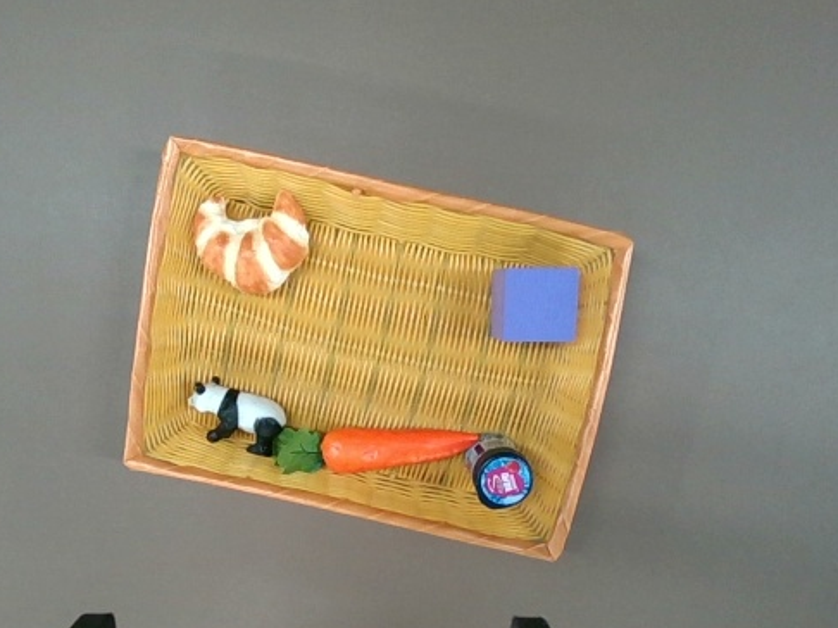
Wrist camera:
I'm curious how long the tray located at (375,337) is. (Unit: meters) Roughly 0.401 m at its longest.
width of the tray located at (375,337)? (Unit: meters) Close to 0.281 m.
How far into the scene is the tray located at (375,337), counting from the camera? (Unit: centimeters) 62.6 cm, roughly.
